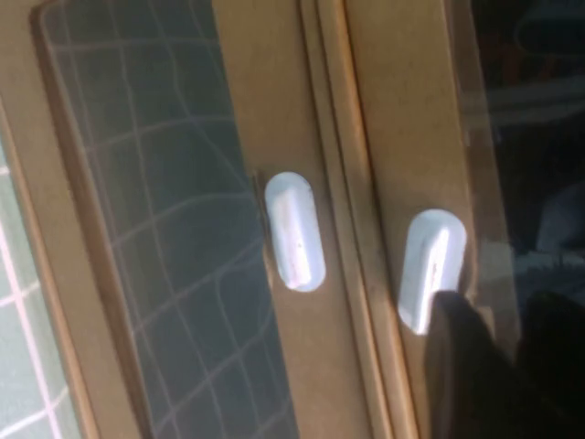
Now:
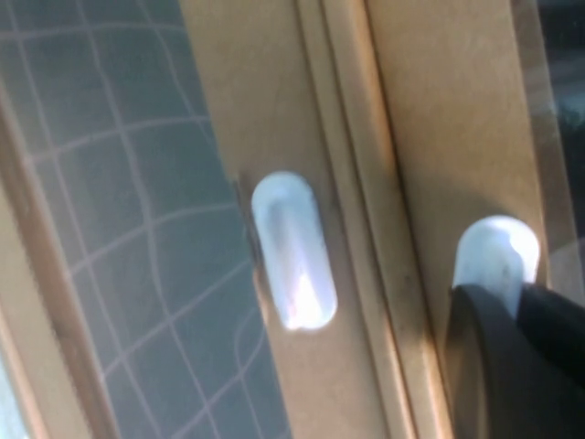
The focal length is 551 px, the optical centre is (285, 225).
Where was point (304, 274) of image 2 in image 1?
[302, 249]
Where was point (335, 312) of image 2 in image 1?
[323, 278]
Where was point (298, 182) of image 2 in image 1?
[299, 180]
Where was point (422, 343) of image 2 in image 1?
[386, 300]
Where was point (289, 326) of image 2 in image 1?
[289, 287]
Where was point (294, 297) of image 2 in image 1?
[294, 266]
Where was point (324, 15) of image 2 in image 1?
[324, 61]
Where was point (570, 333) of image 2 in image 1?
on the gripper
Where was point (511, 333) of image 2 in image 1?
on the gripper
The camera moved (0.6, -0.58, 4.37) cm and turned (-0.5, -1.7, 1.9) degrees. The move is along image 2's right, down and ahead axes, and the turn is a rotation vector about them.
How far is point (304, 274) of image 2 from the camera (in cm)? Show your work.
Same point in image 1: (302, 249)
Lens distortion: small
With the camera's turn undone = (302, 249) rotated by (0.5, 1.7, -1.9) degrees = (319, 243)
Shift in y = 243 - 274 = -31 px
Pixels from centre = 243 - 225 = 18 px
Depth = (focal length × move down - pixels from centre × move ahead) / shift = (551 × (-0.58) - 18 × 4.37) / (-31) = (-319.58 - 78.66) / (-31) = -398.24 / (-31) = 12.8 cm
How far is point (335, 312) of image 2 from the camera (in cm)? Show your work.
Same point in image 1: (323, 278)
Lens distortion: small
With the camera's turn undone = (323, 278) rotated by (0.5, 1.7, -1.9) degrees = (341, 272)
Shift in y = 272 - 312 = -40 px
Pixels from centre = 272 - 225 = 47 px
Depth = (focal length × move down - pixels from centre × move ahead) / shift = (551 × (-0.58) - 47 × 4.37) / (-40) = (-319.58 - 205.39) / (-40) = -524.97 / (-40) = 13.1 cm
